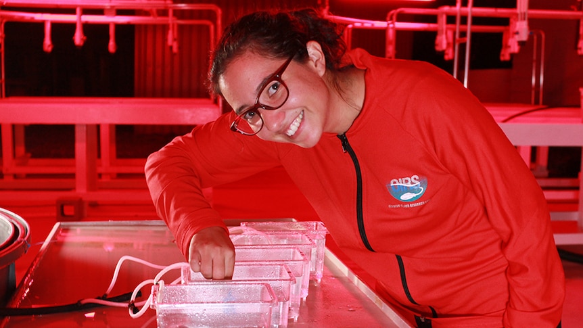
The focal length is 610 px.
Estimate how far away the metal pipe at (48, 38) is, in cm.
359.4
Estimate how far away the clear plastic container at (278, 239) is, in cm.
113.7
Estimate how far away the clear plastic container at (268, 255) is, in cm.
104.3
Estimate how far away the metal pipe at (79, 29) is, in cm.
340.8
